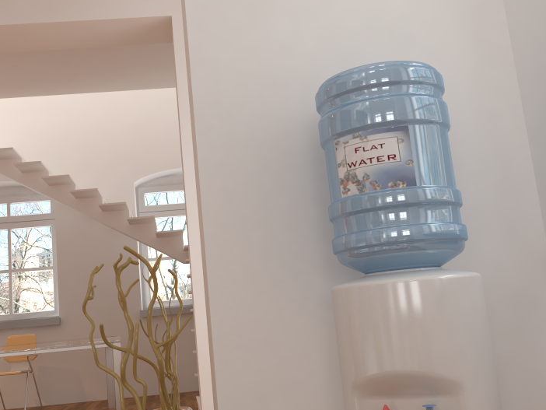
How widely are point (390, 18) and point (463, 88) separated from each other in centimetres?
35

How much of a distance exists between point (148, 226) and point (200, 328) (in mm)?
3508

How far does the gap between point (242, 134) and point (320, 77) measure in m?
0.33

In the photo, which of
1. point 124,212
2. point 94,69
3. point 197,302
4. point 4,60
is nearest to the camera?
point 197,302

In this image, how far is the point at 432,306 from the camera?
70.2 inches

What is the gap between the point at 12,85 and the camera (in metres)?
7.00

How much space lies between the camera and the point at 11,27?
4.77m

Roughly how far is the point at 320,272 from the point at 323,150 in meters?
0.40

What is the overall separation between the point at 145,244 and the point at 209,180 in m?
5.93

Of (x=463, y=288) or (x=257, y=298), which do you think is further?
(x=257, y=298)

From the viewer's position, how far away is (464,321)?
1.80 meters

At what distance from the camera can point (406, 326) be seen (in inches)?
70.0

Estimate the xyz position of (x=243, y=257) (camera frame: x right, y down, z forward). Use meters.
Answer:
(-0.10, 0.17, 2.20)

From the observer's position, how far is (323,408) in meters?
2.16

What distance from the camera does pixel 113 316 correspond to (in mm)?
8304

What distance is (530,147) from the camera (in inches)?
94.0

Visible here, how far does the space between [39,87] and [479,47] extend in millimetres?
5725

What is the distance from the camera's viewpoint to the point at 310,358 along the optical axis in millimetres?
2180

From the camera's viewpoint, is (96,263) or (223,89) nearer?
(223,89)

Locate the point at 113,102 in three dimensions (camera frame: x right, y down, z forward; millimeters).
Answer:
(-2059, -1323, 8734)

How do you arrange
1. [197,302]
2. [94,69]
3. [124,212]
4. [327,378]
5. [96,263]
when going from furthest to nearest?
[96,263], [124,212], [94,69], [197,302], [327,378]

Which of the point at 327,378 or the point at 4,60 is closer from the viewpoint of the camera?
the point at 327,378

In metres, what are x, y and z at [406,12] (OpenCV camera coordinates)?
(0.46, -0.67, 2.42)
